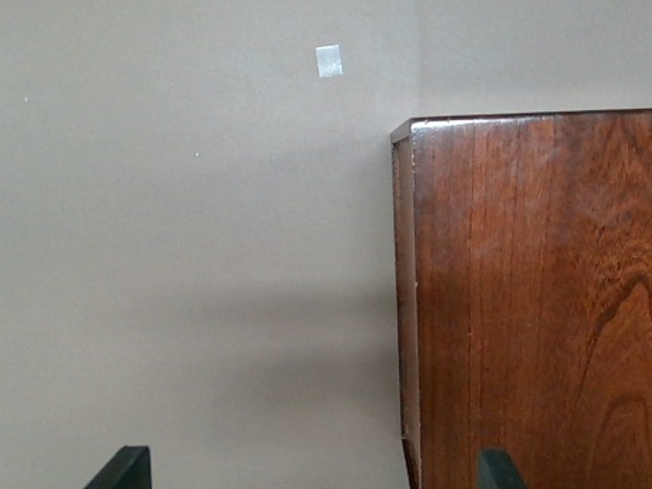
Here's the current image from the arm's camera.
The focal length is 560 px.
Depth of the wooden box at x=589, y=333 from the viewer? Give it in meters. Format: JSON
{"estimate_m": 0.383}
How far away does point x=371, y=16 sit from the point where this was shot? Give it in meters. Format: JSON
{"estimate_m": 0.557}
Estimate how far from the lens point x=293, y=75 is. Give it in meters. Format: JSON
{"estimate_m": 0.569}
